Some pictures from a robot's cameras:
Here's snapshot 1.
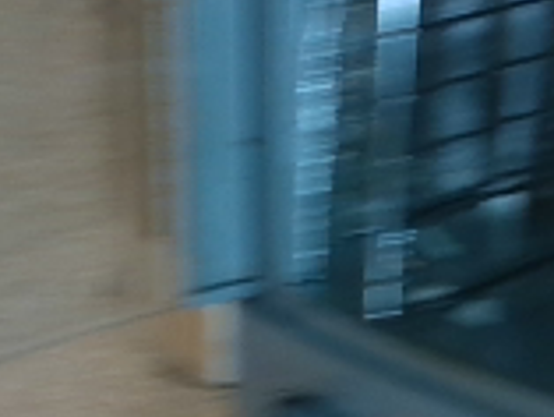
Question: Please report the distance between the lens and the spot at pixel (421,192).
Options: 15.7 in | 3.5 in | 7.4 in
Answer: 15.7 in

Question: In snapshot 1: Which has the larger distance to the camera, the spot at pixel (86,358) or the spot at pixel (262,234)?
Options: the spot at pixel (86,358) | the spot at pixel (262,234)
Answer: the spot at pixel (86,358)

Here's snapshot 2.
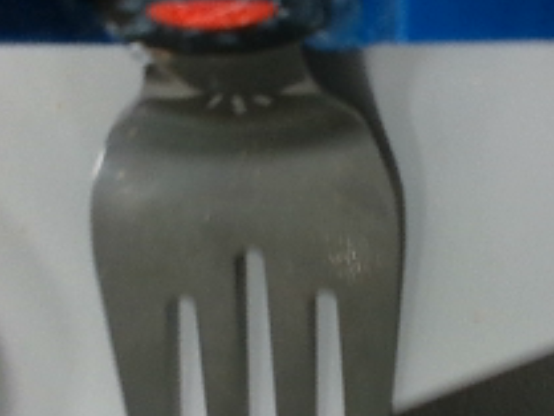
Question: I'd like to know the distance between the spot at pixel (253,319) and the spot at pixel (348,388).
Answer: 0.7 in.

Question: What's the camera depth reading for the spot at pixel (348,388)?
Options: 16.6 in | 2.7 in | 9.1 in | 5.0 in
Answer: 5.0 in

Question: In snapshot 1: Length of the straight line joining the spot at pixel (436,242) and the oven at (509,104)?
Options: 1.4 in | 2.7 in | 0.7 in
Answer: 2.7 in

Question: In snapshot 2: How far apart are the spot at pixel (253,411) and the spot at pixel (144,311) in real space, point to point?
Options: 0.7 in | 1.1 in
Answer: 1.1 in

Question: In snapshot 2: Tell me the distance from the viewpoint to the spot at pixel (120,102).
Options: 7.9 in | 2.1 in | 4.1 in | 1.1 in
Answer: 4.1 in

